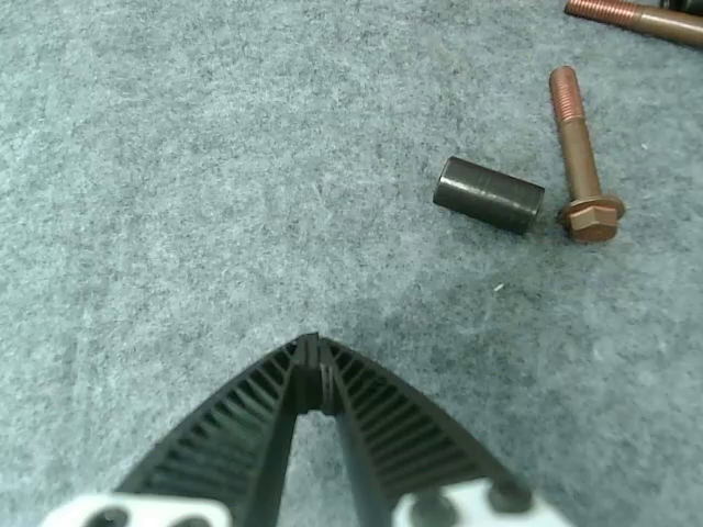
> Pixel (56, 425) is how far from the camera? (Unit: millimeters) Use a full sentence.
The z-distance from the camera to pixel (56, 425) is 164 mm.
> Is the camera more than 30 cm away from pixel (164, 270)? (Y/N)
N
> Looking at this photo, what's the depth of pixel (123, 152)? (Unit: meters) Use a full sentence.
From the lens, pixel (123, 152) is about 0.204 m away.
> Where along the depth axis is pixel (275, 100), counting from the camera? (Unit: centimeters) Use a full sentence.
Pixel (275, 100) lies at roughly 20.9 cm from the camera.
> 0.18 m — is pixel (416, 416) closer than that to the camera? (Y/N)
Y
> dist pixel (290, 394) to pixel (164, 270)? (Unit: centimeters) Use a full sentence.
The Euclidean distance from pixel (290, 394) to pixel (164, 270) measures 9.6 cm.
